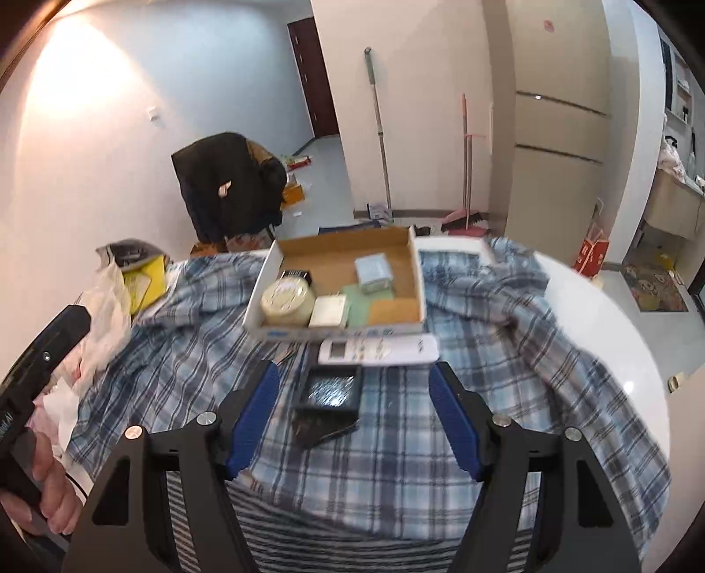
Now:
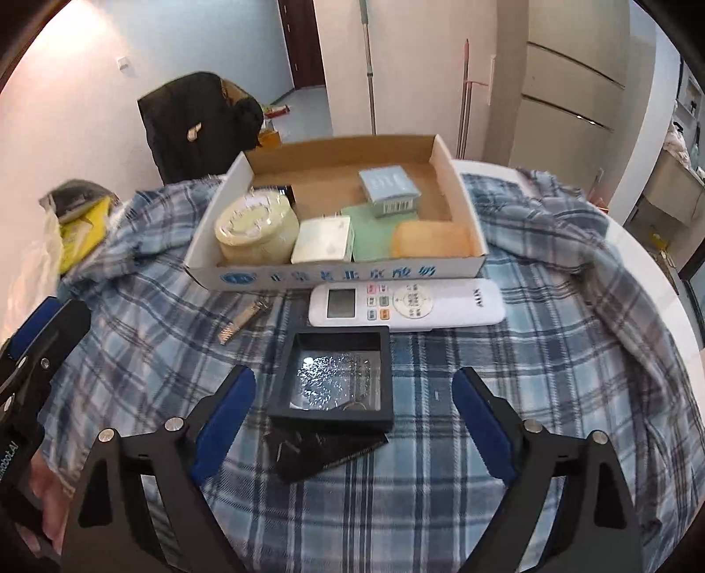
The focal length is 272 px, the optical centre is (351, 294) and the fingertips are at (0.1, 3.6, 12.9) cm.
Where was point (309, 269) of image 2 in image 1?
[319, 331]
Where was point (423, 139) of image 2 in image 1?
[401, 230]
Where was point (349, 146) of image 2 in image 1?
[349, 239]
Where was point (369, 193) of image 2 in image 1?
[360, 278]
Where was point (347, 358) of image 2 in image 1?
[340, 381]
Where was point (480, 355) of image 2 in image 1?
[421, 382]
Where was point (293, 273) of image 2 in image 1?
[310, 333]
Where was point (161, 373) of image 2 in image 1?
[225, 390]
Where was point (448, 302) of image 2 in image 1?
[401, 349]
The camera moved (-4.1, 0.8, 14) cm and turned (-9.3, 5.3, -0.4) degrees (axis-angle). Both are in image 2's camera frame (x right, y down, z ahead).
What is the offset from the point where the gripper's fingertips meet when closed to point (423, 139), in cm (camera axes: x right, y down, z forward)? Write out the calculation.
Match in image 1: (401, 230)
Lens distortion: too large to triangulate
Depth: about 26.8 cm
Right of the camera: about 8.3 cm
Down from the camera: about -17.9 cm
From the fingertips = (right, down, depth) - fingertips = (8.3, -17.9, 26.8) - (0.1, 3.6, 12.9) = (8.2, -21.5, 13.9) cm
If I closed now, would that point be between the fingertips? no
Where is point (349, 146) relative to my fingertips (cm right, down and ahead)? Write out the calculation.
Match in image 1: (349, 239)
Lens distortion: too large to triangulate
Depth: about 28.3 cm
Right of the camera: about -0.3 cm
Down from the camera: about -17.2 cm
From the fingertips = (right, down, depth) - fingertips = (-0.3, -17.2, 28.3) - (0.1, 3.6, 12.9) = (-0.4, -20.8, 15.4) cm
If I closed now, would that point be between the fingertips? no
